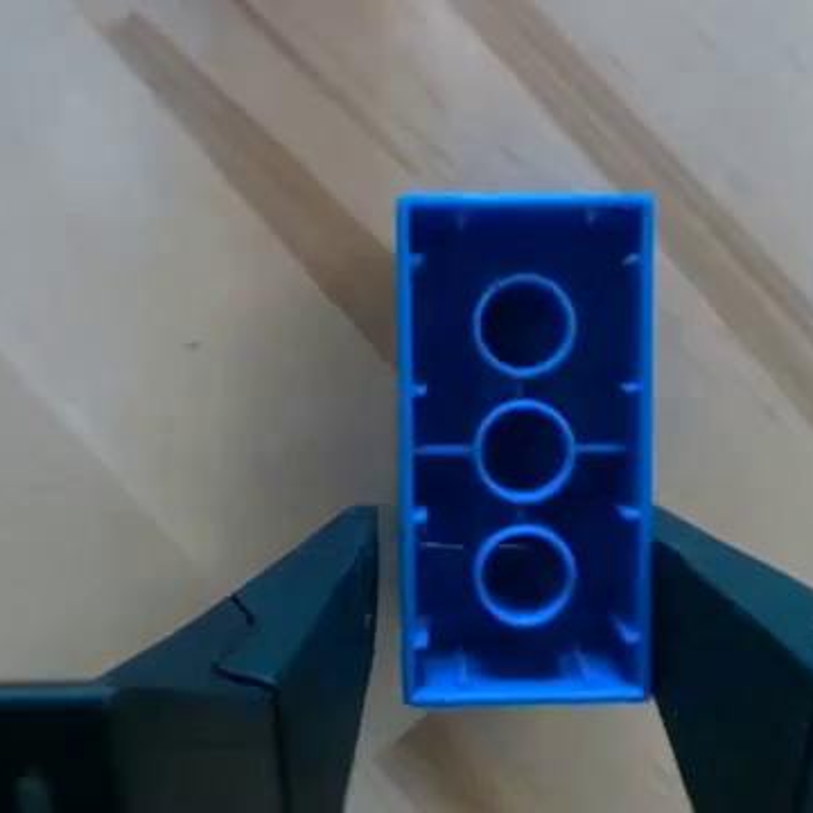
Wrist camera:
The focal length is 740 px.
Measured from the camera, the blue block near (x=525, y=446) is 9.9 cm away.
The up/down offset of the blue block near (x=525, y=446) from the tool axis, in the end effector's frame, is 1.6 cm up.
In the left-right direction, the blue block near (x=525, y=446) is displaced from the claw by 0.1 cm to the right.
